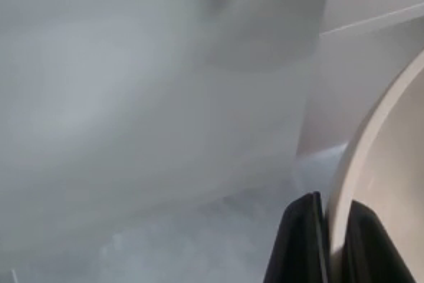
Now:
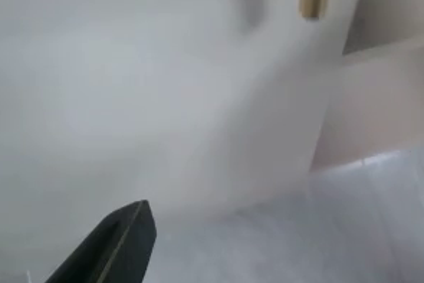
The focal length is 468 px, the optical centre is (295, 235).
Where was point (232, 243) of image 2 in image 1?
[220, 232]
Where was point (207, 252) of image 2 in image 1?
[195, 242]
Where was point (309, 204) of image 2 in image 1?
[297, 189]
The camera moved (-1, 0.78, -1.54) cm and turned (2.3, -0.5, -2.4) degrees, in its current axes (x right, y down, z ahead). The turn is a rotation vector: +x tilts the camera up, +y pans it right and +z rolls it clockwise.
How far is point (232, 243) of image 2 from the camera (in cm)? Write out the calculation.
Same point in image 1: (220, 232)
Lens distortion: small
Without the rotation = (220, 232) rotated by (-2.3, 0.5, 2.4) degrees = (224, 248)
Shift in x = 224 − 232 = -8 px, too small to triangulate
Estimated depth ≈ 76.2 cm
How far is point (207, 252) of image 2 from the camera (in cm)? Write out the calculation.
Same point in image 1: (195, 242)
Lens distortion: small
Without the rotation = (195, 242) rotated by (-2.3, 0.5, 2.4) degrees = (199, 257)
Shift in x = 199 − 207 = -8 px, too small to triangulate
Estimated depth ≈ 75.4 cm
